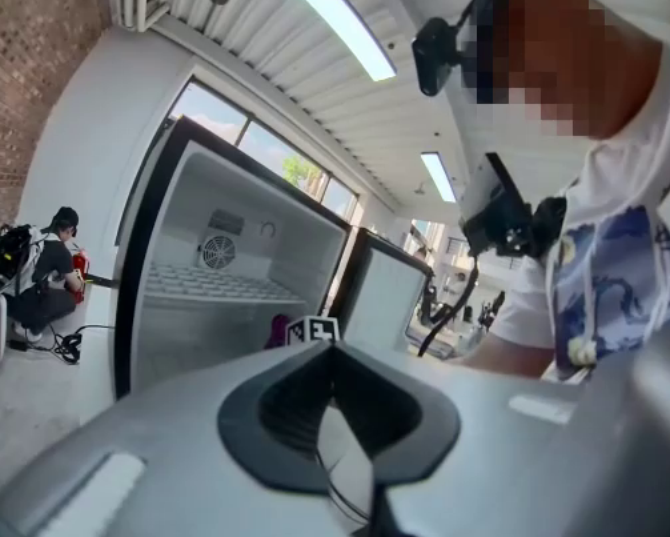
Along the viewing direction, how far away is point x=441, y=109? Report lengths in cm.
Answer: 129.8 cm
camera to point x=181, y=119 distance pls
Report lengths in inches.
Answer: 5.6 in
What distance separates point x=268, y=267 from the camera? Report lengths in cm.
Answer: 55.3 cm
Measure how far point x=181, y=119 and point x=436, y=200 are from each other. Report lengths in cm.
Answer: 421.0 cm
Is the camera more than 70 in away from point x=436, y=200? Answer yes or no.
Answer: Yes
